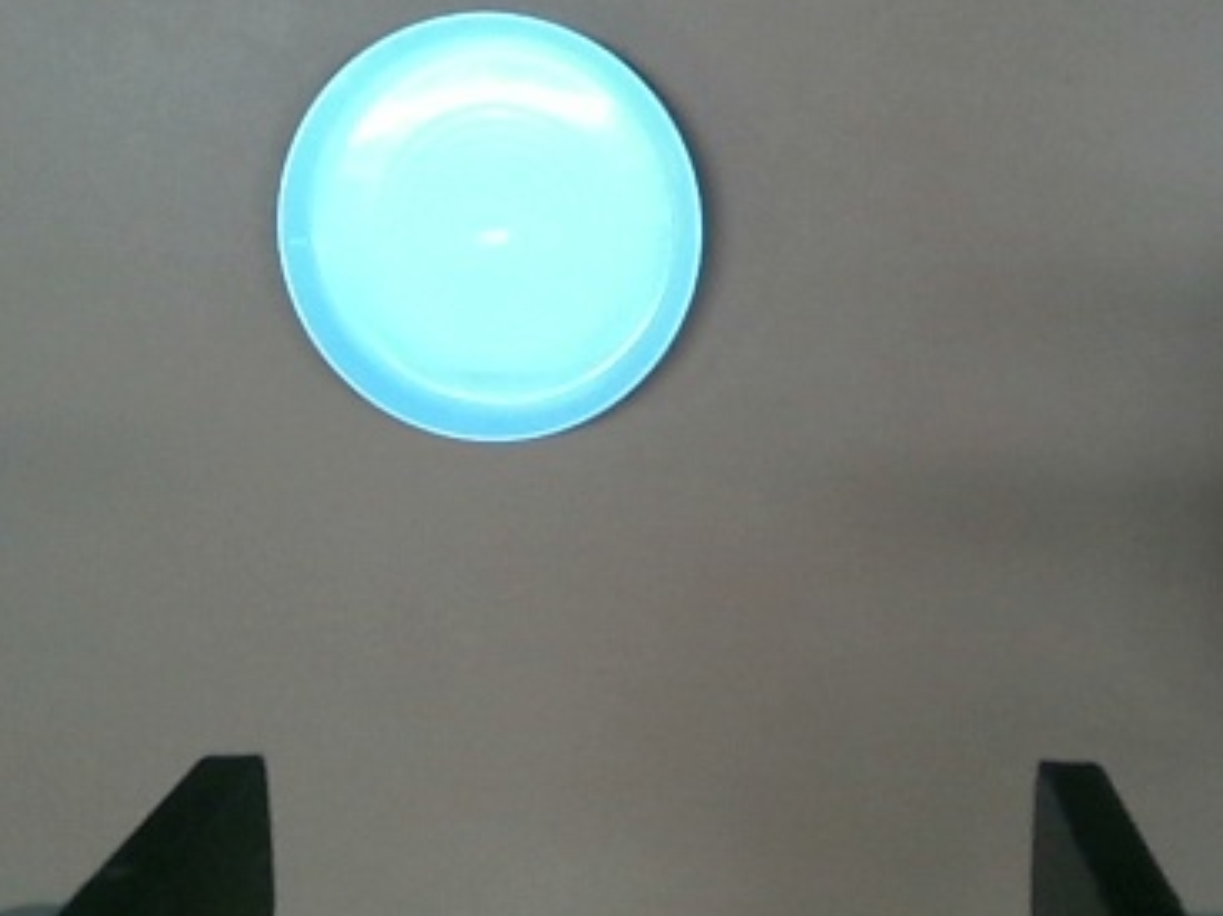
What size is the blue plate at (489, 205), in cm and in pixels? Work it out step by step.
Real size: about 18.5 cm
Opposite edges: (489, 15), (489, 439)
Size in the image = 439 - 15 = 424 px
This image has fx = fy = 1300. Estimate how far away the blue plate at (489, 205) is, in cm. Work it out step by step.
Depth = focal length * real size / size in the image = 1300 * 18.5 / 424 = 56.7 cm
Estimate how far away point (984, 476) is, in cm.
58.5
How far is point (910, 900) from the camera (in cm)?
61.5
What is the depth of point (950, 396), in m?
0.581
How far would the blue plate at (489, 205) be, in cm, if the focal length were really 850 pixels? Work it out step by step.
Depth = focal length * real size / size in the image = 850 * 18.5 / 424 = 37.1 cm
